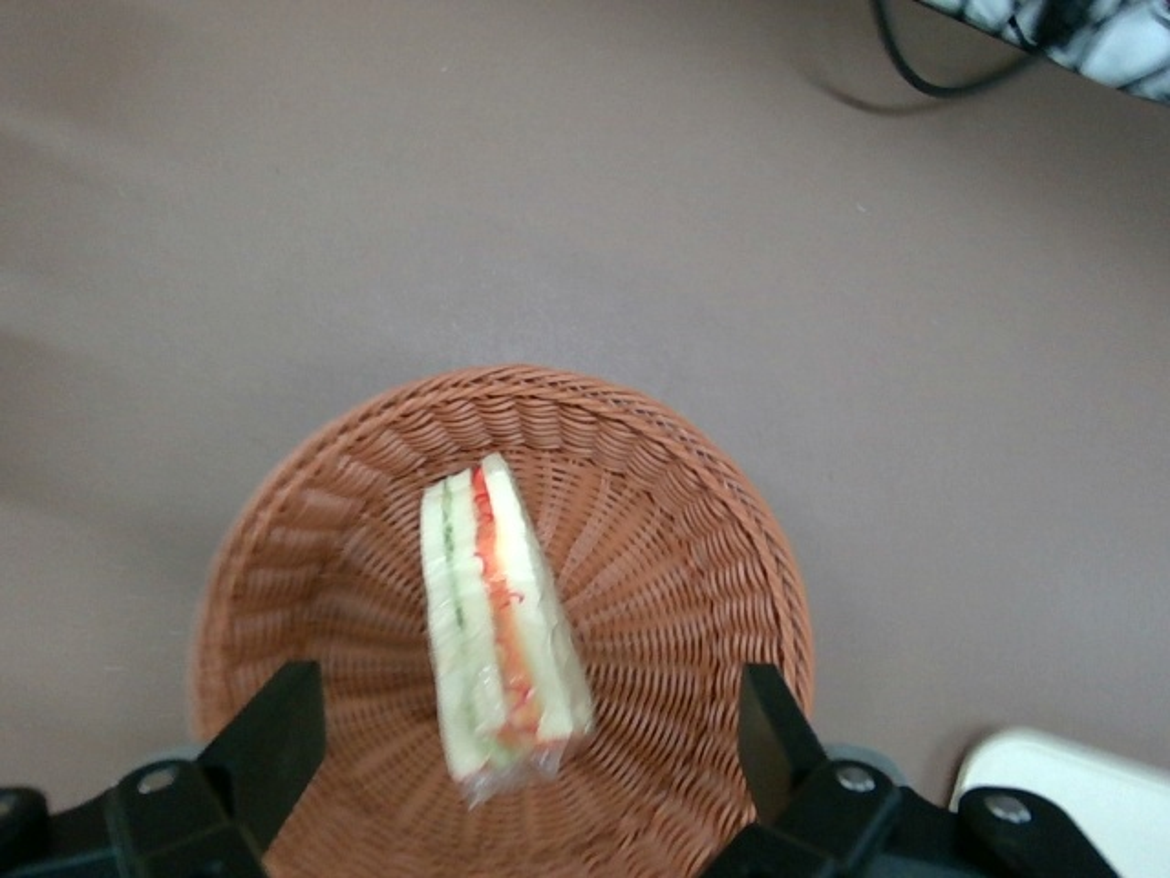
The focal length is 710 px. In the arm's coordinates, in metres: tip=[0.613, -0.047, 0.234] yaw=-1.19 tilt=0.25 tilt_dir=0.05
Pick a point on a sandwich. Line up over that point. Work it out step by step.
Sandwich: pixel (498, 624)
Where the gripper would land: (534, 594)
Gap right in the picture ≈ -0.015 m
Gap up in the picture ≈ -0.010 m
Picture right, in the arm's axes = (cos(yaw), sin(yaw)) = (cos(-1.19), sin(-1.19)) = (0.372, -0.928)
Picture up, in the arm's axes = (-sin(yaw), cos(yaw)) = (0.928, 0.372)
Move = gap right * picture right + gap up * picture up = -0.015 * (0.372, -0.928) + (-0.010) * (0.928, 0.372) = (-0.015, 0.010) m
Goal = tip + move = (0.613, -0.047) + (-0.015, 0.010) = (0.598, -0.037) m
Distance to move = sqrt((-0.015)^2 + 0.010^2) = 0.018 m
Lined up before the move (within 0.02 m)? 0.018 < 0.02, so yes
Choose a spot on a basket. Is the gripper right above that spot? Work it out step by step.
Basket: pixel (695, 531)
Where the gripper would land: (534, 594)
Gap right in the picture ≈ 0.085 m
Gap up in the picture ≈ 0.022 m
Picture right, in the arm's axes = (cos(yaw), sin(yaw)) = (cos(-1.19), sin(-1.19)) = (0.372, -0.928)
Picture up, in the arm's axes = (-sin(yaw), cos(yaw)) = (0.928, 0.372)
Move = gap right * picture right + gap up * picture up = 0.085 * (0.372, -0.928) + 0.022 * (0.928, 0.372) = (0.052, -0.071) m
Goal = tip + move = (0.613, -0.047) + (0.052, -0.071) = (0.665, -0.118) m
Distance to move = sqrt(0.052^2 + (-0.071)^2) = 0.088 m
Lined up (within 0.02 m)? 0.088 >= 0.02, so no
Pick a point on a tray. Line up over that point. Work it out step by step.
Tray: pixel (1079, 789)
Where the gripper would land: (534, 594)
Gap right in the picture ≈ 0.316 m
Gap up in the picture ≈ -0.133 m
Picture right, in the arm's axes = (cos(yaw), sin(yaw)) = (cos(-1.19), sin(-1.19)) = (0.372, -0.928)
Picture up, in the arm's axes = (-sin(yaw), cos(yaw)) = (0.928, 0.372)
Move = gap right * picture right + gap up * picture up = 0.316 * (0.372, -0.928) + (-0.133) * (0.928, 0.372) = (-0.006, -0.343) m
Goal = tip + move = (0.613, -0.047) + (-0.006, -0.343) = (0.607, -0.390) m
Distance to move = sqrt((-0.006)^2 + (-0.343)^2) = 0.343 m
Lined up before the move (within 0.02 m)? 0.343 >= 0.02, so no
